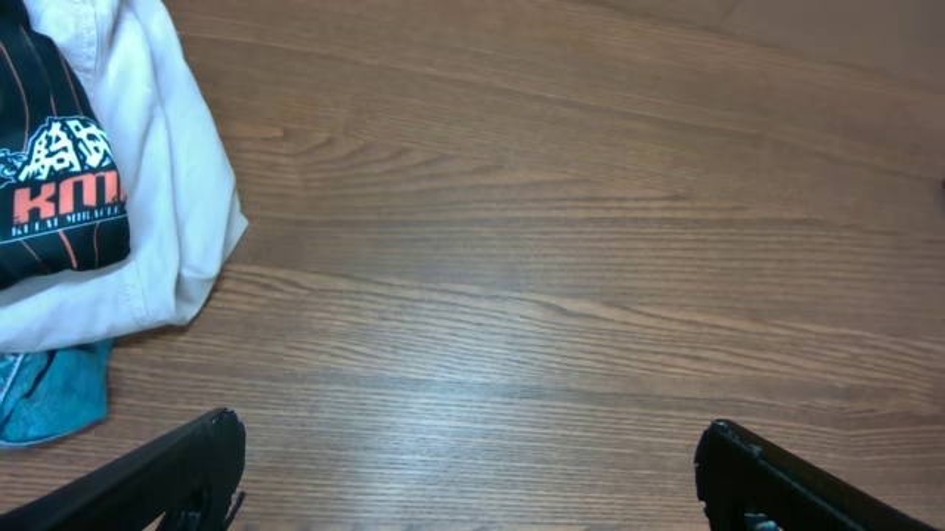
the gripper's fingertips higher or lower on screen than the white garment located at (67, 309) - lower
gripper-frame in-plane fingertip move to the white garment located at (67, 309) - 216 mm left, then 59 mm down
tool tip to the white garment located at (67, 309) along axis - 145 mm
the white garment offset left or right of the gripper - 216 mm left
